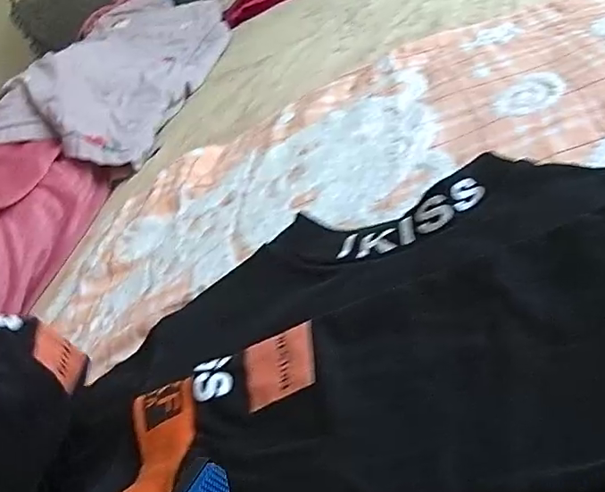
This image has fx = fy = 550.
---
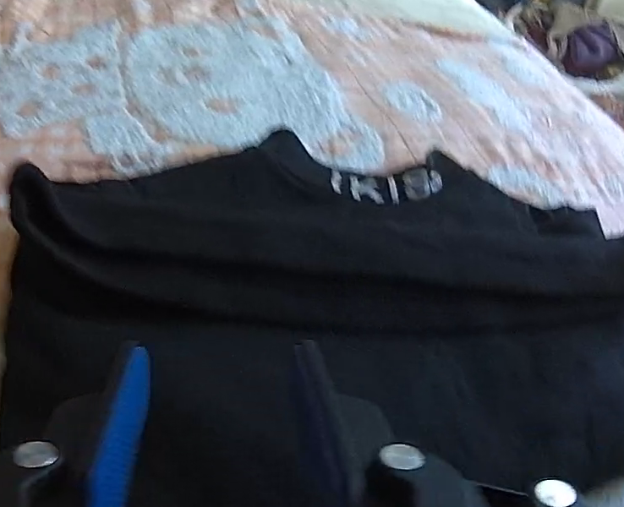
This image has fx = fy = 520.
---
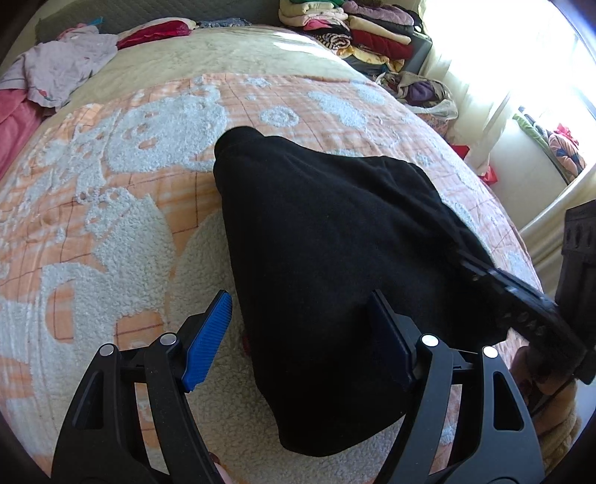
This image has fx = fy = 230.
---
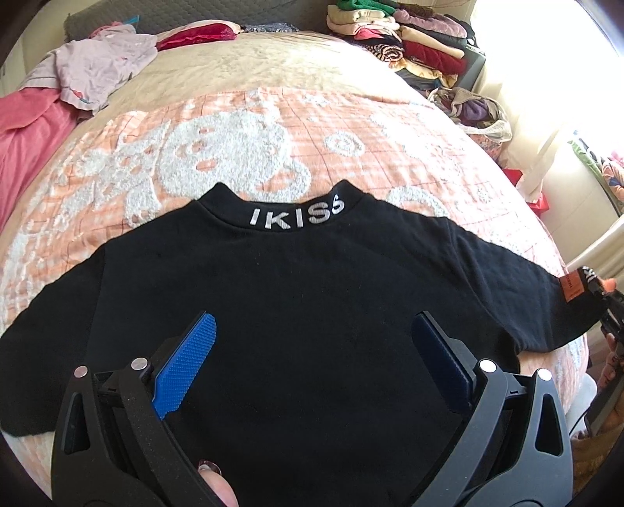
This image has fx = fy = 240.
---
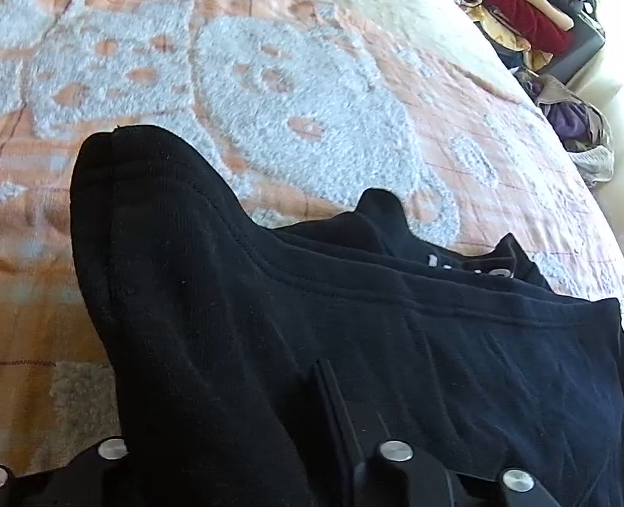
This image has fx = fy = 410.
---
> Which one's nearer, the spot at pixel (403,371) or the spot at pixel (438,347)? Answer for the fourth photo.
spot at pixel (438,347)
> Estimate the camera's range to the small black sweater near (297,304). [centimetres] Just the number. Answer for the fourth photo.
18.0
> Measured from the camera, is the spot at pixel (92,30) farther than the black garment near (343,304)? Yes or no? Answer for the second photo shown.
Yes.
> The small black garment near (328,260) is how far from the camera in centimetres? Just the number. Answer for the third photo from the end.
12.5
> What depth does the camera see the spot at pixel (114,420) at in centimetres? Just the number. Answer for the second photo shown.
8.5
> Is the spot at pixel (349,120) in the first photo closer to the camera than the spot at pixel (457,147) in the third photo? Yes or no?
Yes.
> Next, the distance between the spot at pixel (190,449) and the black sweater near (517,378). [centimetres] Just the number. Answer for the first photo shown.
17.2
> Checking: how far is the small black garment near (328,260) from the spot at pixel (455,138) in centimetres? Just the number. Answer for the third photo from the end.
161.5
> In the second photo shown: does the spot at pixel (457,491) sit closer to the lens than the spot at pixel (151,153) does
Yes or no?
Yes.
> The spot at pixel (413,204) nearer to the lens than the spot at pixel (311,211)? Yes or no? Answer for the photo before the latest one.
No.
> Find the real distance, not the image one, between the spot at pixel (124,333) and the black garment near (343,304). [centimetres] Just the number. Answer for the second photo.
9.8
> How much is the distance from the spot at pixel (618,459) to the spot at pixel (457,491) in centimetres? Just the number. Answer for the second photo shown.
23.8
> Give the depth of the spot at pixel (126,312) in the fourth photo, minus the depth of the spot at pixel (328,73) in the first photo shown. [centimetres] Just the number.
-54.8
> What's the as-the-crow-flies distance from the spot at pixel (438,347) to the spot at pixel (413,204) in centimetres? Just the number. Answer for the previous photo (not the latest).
23.1
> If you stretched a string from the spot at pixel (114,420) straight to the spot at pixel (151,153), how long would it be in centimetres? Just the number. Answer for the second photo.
26.4
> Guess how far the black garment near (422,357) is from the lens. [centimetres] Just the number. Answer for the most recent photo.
17.6
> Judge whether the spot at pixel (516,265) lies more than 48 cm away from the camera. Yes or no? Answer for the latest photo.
No.
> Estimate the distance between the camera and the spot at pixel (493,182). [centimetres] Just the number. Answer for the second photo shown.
42.4
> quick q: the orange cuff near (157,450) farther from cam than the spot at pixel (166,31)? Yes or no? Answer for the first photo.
No.
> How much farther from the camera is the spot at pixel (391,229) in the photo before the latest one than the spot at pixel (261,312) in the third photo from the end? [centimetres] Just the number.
11.9
